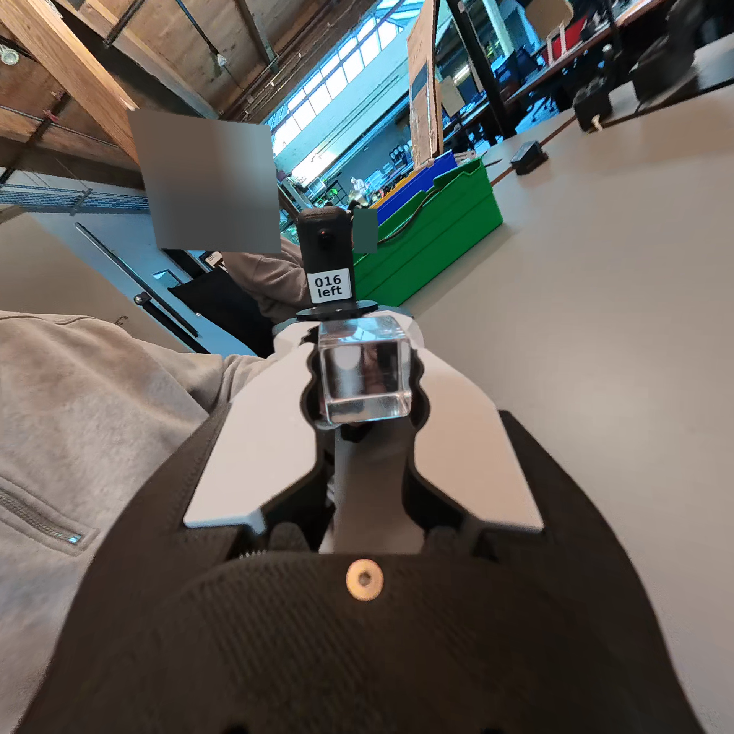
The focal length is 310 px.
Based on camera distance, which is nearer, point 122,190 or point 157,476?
point 157,476

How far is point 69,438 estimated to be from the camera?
0.832ft

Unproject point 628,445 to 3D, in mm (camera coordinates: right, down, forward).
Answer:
(130, 39, 153)

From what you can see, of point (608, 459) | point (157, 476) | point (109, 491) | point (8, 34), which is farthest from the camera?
point (8, 34)

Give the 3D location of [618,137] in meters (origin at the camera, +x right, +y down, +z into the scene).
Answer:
(0.365, -0.333, 0.447)

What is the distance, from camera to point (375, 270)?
0.488 m

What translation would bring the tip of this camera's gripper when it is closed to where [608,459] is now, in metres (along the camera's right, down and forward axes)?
(0.122, 0.054, 0.009)

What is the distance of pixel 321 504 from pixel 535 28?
320.7cm

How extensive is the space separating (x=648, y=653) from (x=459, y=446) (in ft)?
0.147

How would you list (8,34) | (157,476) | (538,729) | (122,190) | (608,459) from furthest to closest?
(122,190) > (8,34) > (608,459) > (157,476) > (538,729)

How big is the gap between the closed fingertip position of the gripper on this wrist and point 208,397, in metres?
0.357

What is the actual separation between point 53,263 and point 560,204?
4748mm

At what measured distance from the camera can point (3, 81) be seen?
2.629 metres

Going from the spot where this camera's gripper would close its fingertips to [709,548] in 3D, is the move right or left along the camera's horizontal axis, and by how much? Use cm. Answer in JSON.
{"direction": "right", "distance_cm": 12.6}

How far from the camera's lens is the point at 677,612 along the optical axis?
0.107 meters

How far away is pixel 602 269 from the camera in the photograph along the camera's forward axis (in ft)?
0.857

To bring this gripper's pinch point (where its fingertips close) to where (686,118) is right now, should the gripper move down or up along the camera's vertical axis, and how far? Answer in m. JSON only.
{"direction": "up", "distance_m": 0.281}

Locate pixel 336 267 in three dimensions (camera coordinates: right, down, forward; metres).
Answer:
(-0.028, -0.089, 0.276)

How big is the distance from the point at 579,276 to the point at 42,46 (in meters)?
2.418

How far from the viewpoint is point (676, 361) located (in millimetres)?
168

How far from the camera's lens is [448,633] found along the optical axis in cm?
4.5

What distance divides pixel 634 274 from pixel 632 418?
137 mm

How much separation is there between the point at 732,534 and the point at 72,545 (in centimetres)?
35.2

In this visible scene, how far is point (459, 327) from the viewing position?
34.4cm

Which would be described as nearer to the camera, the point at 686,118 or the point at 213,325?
the point at 686,118

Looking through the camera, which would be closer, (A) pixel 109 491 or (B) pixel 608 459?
(B) pixel 608 459

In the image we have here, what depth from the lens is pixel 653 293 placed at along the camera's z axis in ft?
0.687
